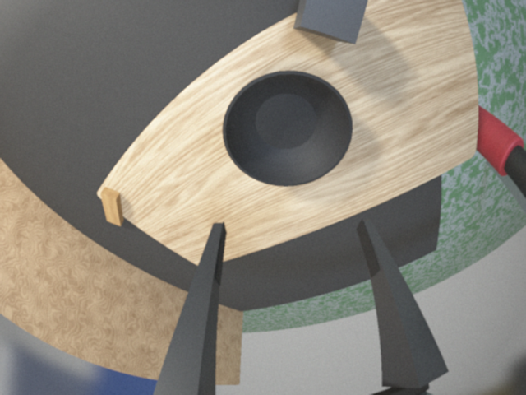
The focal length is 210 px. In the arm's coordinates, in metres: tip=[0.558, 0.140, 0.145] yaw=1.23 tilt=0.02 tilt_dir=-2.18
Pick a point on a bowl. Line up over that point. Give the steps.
Bowl: at (287, 128)
Where the gripper would land: (282, 127)
Error right in the image ≈ 0.006 m
Error up in the image ≈ -0.001 m
Image right, in the arm's axes = (cos(yaw), sin(yaw)) = (cos(1.23), sin(1.23)) = (0.334, 0.942)
Image up, in the arm's axes = (-sin(yaw), cos(yaw)) = (-0.942, 0.334)
Move = error right × image right + error up × image up = 0.006 × (0.334, 0.942) + (-0.001) × (-0.942, 0.334) = (0.003, 0.005) m
New position = tip + move = (0.558, 0.140) + (0.003, 0.005) = (0.561, 0.145) m
Distance to move = √(0.003² + 0.005²) = 0.006 m
Lined up to begin with (within 0.02 m)? 0.006 < 0.02, so yes
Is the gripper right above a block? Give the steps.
Block: at (112, 206)
Where the gripper would land: (282, 127)
Error right in the image ≈ -0.263 m
Error up in the image ≈ -0.107 m
Image right, in the arm's axes = (cos(yaw), sin(yaw)) = (cos(1.23), sin(1.23)) = (0.334, 0.942)
Image up, in the arm's axes = (-sin(yaw), cos(yaw)) = (-0.942, 0.334)
Move = error right × image right + error up × image up = -0.263 × (0.334, 0.942) + (-0.107) × (-0.942, 0.334) = (0.013, -0.283) m
New position = tip + move = (0.558, 0.140) + (0.013, -0.283) = (0.571, -0.143) m
Distance to move = √(0.013² + (-0.283)²) = 0.283 m
Lined up (within 0.02 m)? 0.283 ≥ 0.02, so no
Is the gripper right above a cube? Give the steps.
Cube: at (331, 18)
Where the gripper would land: (282, 127)
Error right in the image ≈ 0.029 m
Error up in the image ≈ 0.107 m
Image right, in the arm's axes = (cos(yaw), sin(yaw)) = (cos(1.23), sin(1.23)) = (0.334, 0.942)
Image up, in the arm's axes = (-sin(yaw), cos(yaw)) = (-0.942, 0.334)
Move = error right × image right + error up × image up = 0.029 × (0.334, 0.942) + 0.107 × (-0.942, 0.334) = (-0.091, 0.063) m
New position = tip + move = (0.558, 0.140) + (-0.091, 0.063) = (0.467, 0.203) m
Distance to move = √((-0.091)² + 0.063²) = 0.111 m
Lined up (within 0.02 m)? 0.111 ≥ 0.02, so no
